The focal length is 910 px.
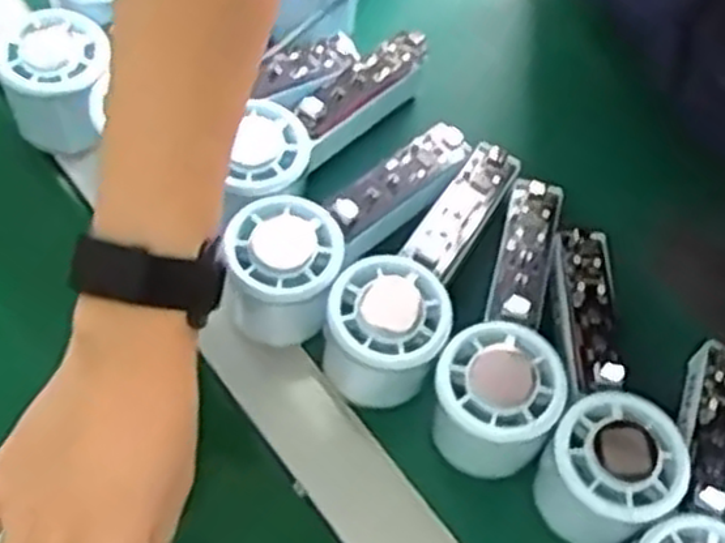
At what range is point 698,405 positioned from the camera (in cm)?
42.2

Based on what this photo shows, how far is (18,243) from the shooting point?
1.153 metres

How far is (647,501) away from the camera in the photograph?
0.379 m

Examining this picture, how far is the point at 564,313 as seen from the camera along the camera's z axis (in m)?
0.436

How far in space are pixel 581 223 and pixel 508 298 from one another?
0.066 metres

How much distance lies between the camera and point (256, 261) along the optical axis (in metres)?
0.419

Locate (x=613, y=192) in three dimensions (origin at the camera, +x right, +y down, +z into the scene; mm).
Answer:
(125, -39, 456)

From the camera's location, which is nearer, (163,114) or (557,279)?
(163,114)

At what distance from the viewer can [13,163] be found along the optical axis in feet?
3.604

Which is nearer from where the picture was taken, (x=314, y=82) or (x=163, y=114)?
(x=163, y=114)

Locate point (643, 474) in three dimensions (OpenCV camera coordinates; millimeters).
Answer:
(117, 85, 382)

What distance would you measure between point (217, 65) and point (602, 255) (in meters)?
0.228

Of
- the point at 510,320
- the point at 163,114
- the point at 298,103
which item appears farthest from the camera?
the point at 298,103

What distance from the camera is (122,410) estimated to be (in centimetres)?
33.8

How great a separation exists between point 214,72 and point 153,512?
16.4cm

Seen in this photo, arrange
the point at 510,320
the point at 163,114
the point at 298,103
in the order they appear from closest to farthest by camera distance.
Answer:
the point at 163,114 → the point at 510,320 → the point at 298,103

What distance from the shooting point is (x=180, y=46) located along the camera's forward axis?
31.7cm

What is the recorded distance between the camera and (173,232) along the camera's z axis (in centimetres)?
33.0

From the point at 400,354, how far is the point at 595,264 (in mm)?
118

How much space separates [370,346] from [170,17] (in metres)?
0.165

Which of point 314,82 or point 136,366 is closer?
point 136,366

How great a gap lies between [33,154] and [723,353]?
885 millimetres

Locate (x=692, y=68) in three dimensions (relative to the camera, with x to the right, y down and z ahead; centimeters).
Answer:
(14.7, -9.1, 40.9)
